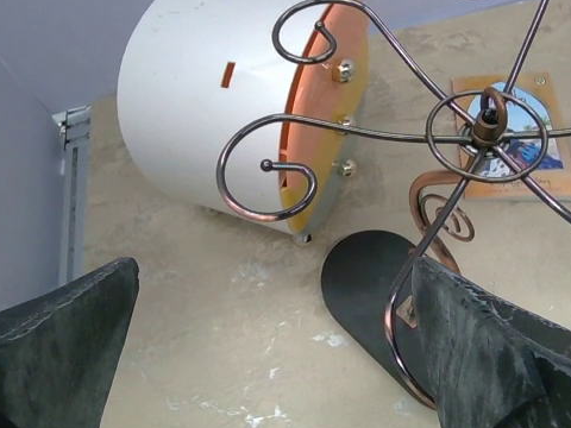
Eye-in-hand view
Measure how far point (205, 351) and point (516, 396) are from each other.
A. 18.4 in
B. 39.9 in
A
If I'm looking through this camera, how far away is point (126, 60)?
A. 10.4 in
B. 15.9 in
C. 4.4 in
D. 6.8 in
B
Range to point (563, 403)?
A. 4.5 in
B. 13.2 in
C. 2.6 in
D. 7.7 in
C
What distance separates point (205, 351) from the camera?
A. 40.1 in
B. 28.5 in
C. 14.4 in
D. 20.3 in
D
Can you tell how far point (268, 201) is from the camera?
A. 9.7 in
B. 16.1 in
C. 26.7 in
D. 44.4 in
B
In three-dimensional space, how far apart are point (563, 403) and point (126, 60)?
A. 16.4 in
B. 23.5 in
A
